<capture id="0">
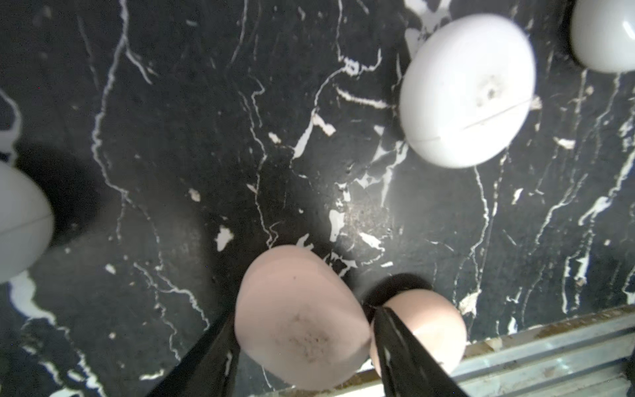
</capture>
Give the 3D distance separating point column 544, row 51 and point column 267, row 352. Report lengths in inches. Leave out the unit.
6.6

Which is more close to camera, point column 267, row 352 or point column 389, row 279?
point column 267, row 352

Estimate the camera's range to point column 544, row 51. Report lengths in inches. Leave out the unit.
3.9

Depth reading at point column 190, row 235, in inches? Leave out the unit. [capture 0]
3.6

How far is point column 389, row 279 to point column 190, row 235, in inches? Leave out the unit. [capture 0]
3.8

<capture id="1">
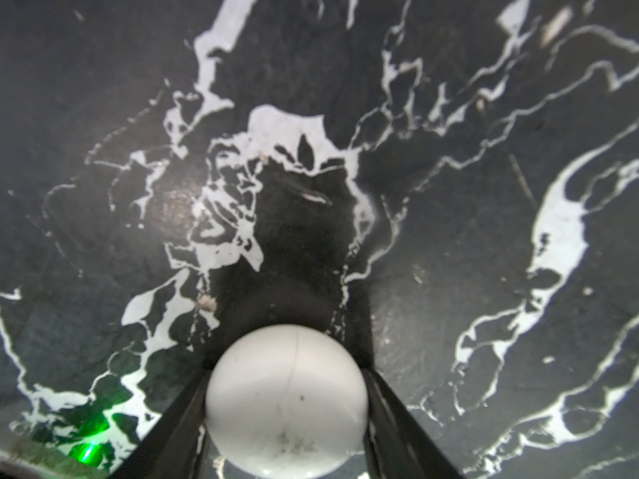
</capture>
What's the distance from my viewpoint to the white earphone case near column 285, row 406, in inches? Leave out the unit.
2.8

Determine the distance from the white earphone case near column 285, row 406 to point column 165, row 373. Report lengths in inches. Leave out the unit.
1.8

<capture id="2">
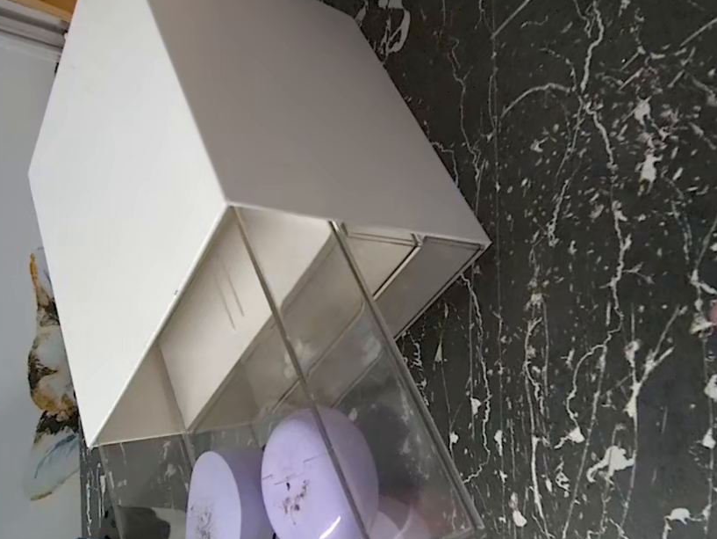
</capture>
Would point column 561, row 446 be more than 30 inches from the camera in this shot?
No

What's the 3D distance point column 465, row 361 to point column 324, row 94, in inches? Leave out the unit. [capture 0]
7.0

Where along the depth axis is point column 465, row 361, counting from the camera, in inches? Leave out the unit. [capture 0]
5.7

